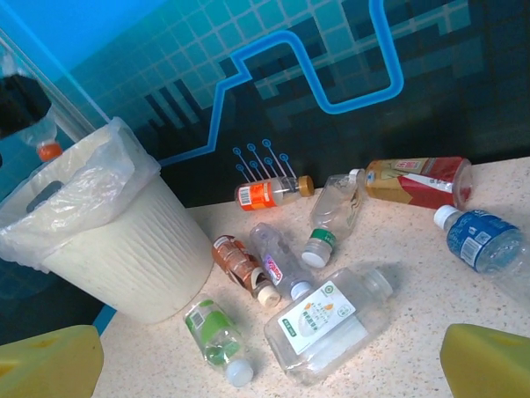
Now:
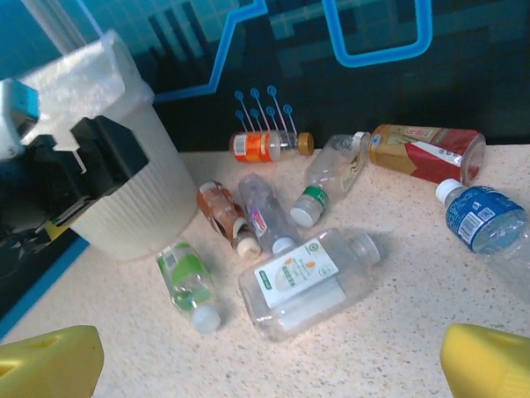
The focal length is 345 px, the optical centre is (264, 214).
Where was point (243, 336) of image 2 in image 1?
[276, 384]
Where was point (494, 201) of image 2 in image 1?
[488, 224]
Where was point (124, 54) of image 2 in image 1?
[129, 136]
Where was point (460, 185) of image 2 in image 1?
[455, 210]
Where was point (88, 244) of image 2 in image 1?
[115, 311]
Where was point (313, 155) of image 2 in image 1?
[314, 195]
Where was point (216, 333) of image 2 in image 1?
[251, 384]
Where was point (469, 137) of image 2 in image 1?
[455, 164]
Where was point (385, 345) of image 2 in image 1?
[412, 375]
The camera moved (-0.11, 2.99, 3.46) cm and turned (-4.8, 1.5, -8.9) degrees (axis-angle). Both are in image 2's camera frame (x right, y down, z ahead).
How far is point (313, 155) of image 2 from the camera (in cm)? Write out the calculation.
Same point in image 1: (314, 195)
Lens distortion: small
Without the rotation = (314, 195) rotated by (4.8, -1.5, 8.9) degrees = (310, 173)
Parallax in y = 173 − 155 = 18 px
Pixels from centre = 173 − 214 = -41 px
Depth = (focal length × move down − pixels from centre × move ahead) / parallax = (345 × 2.99 − (-41) × 3.46) / 18 = (1031.55 − (-141.86)) / 18 = 1173.41 / 18 = 65.2 cm
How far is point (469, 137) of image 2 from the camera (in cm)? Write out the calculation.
Same point in image 1: (455, 164)
Lens distortion: small
Without the rotation = (455, 164) rotated by (4.8, -1.5, 8.9) degrees = (453, 165)
Parallax in y = 165 − 137 = 28 px
Pixels from centre = 165 − 214 = -49 px
Depth = (focal length × move down − pixels from centre × move ahead) / parallax = (345 × 2.99 − (-49) × 3.46) / 28 = (1031.55 − (-169.54)) / 28 = 1201.09 / 28 = 42.9 cm
